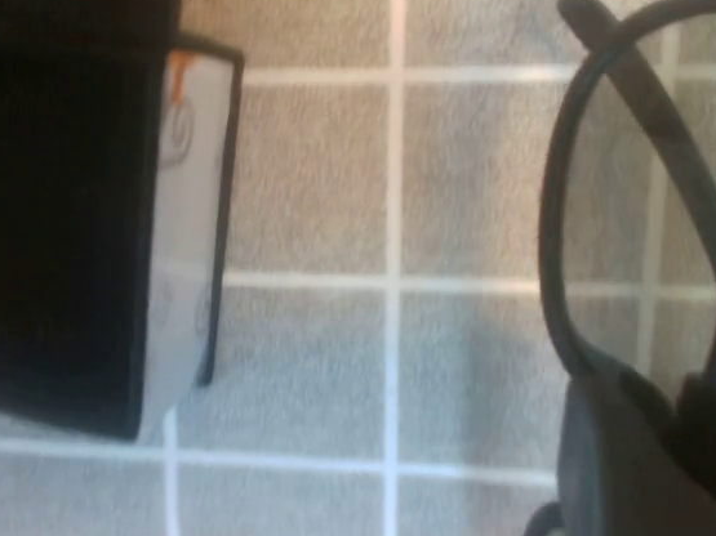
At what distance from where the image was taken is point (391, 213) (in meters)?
0.154

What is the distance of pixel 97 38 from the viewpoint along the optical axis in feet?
0.383

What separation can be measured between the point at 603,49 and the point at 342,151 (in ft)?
0.168

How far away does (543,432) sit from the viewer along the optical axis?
6.22 inches

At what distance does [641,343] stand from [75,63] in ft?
0.370

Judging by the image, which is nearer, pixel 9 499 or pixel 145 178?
pixel 145 178

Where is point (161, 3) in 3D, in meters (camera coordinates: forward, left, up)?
(0.121, 0.030, 0.041)

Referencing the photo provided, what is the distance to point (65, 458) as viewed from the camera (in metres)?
0.174

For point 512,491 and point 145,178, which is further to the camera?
point 512,491

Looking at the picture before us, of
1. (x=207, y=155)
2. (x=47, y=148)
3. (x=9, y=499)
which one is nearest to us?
(x=47, y=148)

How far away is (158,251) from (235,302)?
3.7 centimetres

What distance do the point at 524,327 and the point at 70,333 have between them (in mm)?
85

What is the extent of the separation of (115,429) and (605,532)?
0.272 feet

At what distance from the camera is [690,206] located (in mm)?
146

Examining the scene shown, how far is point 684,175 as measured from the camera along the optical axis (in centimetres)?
14.5

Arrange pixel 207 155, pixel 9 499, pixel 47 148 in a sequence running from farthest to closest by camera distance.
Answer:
pixel 9 499 → pixel 207 155 → pixel 47 148

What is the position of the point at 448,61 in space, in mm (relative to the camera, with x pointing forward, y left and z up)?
(148, -17, 39)

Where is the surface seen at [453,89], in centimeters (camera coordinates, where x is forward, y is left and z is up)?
(14.9, -1.8, 3.4)

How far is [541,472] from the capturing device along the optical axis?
6.28 inches

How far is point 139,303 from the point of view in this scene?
4.89 inches

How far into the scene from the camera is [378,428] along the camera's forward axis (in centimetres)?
16.3

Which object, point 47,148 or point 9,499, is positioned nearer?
point 47,148
